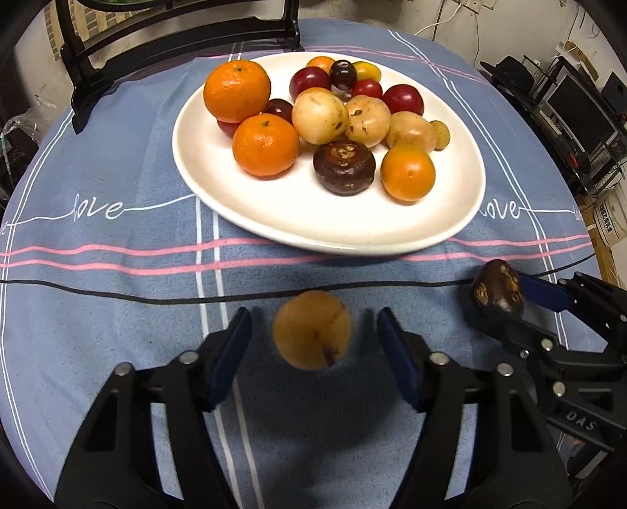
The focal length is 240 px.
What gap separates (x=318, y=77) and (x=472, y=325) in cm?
23.4

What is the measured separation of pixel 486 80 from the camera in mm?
335

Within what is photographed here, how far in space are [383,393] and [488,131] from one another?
1.048 feet

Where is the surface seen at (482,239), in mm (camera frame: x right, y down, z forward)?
(140, -7, 163)

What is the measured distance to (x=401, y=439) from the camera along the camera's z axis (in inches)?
4.10

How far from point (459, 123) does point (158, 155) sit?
0.279m

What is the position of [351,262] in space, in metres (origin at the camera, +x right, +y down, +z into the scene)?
(0.023, 0.009, 0.146)

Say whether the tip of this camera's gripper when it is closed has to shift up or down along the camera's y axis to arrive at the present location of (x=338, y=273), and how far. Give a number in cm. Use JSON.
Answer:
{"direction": "up", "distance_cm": 2.0}

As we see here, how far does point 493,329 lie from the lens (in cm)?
10.4

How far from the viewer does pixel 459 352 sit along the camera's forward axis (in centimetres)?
12.8

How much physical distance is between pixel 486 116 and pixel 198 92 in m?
0.360

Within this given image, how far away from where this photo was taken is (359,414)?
0.367 ft

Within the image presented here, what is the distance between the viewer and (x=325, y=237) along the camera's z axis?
0.447ft

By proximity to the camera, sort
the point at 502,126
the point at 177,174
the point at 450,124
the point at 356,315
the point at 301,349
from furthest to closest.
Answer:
the point at 502,126 → the point at 450,124 → the point at 177,174 → the point at 356,315 → the point at 301,349

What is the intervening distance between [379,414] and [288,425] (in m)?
0.052

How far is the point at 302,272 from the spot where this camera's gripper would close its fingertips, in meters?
0.024

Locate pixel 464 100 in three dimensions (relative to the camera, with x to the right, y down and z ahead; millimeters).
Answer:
(215, -209, 243)

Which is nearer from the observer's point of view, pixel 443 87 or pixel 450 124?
pixel 450 124

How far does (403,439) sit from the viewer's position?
104 millimetres

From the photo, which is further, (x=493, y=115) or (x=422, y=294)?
(x=493, y=115)

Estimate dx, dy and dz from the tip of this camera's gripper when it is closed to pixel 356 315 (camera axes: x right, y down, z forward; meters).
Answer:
(0.025, 0.005, 0.004)

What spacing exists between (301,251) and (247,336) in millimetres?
62

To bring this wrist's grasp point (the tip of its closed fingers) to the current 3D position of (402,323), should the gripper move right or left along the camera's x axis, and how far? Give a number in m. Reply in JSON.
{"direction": "right", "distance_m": 0.054}

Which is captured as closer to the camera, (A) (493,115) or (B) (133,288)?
(B) (133,288)

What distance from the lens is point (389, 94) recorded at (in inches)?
7.02

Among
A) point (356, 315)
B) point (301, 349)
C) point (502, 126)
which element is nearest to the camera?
point (301, 349)

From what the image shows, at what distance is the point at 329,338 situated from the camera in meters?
0.104
